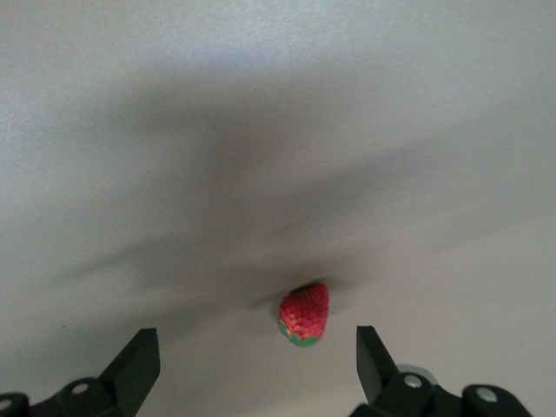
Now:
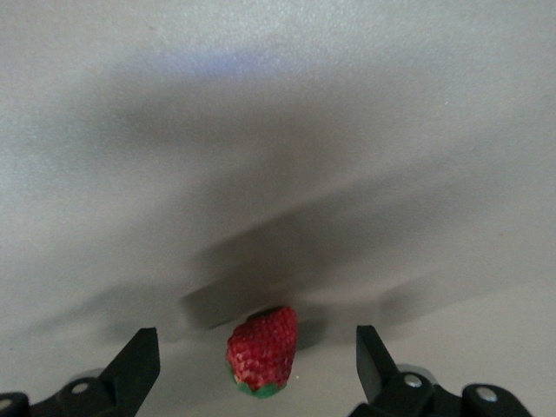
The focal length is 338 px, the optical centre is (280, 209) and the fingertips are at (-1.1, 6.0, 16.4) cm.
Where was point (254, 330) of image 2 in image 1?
[301, 299]
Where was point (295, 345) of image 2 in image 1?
[330, 309]
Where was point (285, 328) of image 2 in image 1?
[322, 298]
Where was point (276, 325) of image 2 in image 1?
[316, 295]
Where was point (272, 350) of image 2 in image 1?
[315, 312]
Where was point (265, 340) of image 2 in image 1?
[310, 305]
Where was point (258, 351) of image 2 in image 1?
[306, 312]
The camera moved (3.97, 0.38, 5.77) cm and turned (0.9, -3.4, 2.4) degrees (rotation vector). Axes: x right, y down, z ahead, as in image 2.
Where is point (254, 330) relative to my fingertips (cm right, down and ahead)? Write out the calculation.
Same point in image 1: (301, 299)
Lens distortion: small
Without the rotation = (301, 299) rotated by (-0.9, 3.4, -2.4) degrees = (325, 304)
Shift in x = 325 − 254 = 71 px
Pixels from centre = 325 − 280 = 45 px
Depth = (focal length × move right − pixels from centre × move ahead) / shift = (338 × 3.97 − 45 × 5.77) / 71 = (1341.86 − 259.65) / 71 = 1082.21 / 71 = 15.2 cm
Right of the camera = (x − centre x) × depth / focal length = (254 − 280) × 15.2 / 338 = -1.2 cm
Down from the camera = (y − centre y) × depth / focal length = (330 − 209) × 15.2 / 338 = 5.4 cm
From the fingertips = (right, down, depth) − fingertips = (-1.2, 5.4, 15.2) − (-1.1, 6.0, 16.4) = (-0.1, -0.6, -1.2) cm
Is that point where the fingertips would close? yes
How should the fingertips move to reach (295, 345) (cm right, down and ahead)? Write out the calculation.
Same point in image 1: (330, 309)
Lens distortion: small
Without the rotation = (330, 309) rotated by (-0.9, 3.4, -2.4) degrees = (355, 313)
Shift in x = 355 − 295 = 60 px
Pixels from centre = 355 − 280 = 75 px
Depth = (focal length × move right − pixels from centre × move ahead) / shift = (338 × 3.97 − 75 × 5.77) / 60 = (1341.86 − 432.75) / 60 = 909.11 / 60 = 15.2 cm
Right of the camera = (x − centre x) × depth / focal length = (295 − 280) × 15.2 / 338 = 0.7 cm
Down from the camera = (y − centre y) × depth / focal length = (345 − 209) × 15.2 / 338 = 6.1 cm
From the fingertips = (right, down, depth) − fingertips = (0.7, 6.1, 15.2) − (-1.1, 6.0, 16.4) = (1.8, 0.1, -1.2) cm
Is that point where the fingertips would close? yes
